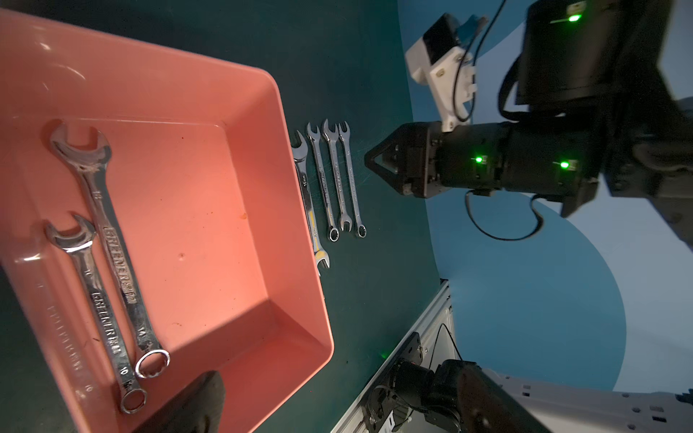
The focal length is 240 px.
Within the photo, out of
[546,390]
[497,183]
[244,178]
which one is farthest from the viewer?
[546,390]

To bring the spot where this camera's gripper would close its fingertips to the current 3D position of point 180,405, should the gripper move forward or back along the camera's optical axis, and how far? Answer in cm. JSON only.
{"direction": "back", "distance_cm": 2.4}

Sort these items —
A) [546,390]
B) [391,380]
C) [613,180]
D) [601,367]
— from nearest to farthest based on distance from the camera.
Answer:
1. [613,180]
2. [546,390]
3. [391,380]
4. [601,367]

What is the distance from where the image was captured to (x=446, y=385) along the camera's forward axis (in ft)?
1.241

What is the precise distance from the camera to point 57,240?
0.156m

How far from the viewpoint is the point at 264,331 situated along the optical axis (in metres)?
0.266

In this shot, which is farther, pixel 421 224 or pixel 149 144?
pixel 421 224

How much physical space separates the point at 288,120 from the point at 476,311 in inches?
24.70

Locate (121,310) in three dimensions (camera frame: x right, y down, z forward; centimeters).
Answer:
(-16.3, 5.9, 17.8)

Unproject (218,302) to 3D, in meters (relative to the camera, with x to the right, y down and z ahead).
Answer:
(-0.119, 0.070, 0.232)

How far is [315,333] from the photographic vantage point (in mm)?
239

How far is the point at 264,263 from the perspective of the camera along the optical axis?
10.17 inches

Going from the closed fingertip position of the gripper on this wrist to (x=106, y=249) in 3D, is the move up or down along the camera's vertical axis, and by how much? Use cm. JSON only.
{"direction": "up", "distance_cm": 3.4}

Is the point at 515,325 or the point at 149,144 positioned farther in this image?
the point at 515,325

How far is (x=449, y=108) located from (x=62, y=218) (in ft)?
1.034

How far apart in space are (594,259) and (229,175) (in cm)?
63.9

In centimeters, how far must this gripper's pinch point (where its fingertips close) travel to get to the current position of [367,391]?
37.5

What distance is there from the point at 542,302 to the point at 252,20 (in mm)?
707

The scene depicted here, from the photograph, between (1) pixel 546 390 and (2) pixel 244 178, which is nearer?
(2) pixel 244 178

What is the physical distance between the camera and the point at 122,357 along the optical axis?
0.177 m

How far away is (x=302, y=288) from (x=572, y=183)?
230 millimetres

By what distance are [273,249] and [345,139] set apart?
7.81 inches

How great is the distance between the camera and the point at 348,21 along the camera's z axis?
37.1cm

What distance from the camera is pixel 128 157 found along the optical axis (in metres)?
0.184

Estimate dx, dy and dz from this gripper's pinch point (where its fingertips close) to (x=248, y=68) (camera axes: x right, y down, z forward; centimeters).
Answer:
(-6.6, -15.1, 7.2)

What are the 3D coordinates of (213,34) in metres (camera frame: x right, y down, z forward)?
(-0.123, -0.170, 0.230)

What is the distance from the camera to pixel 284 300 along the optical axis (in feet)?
0.836
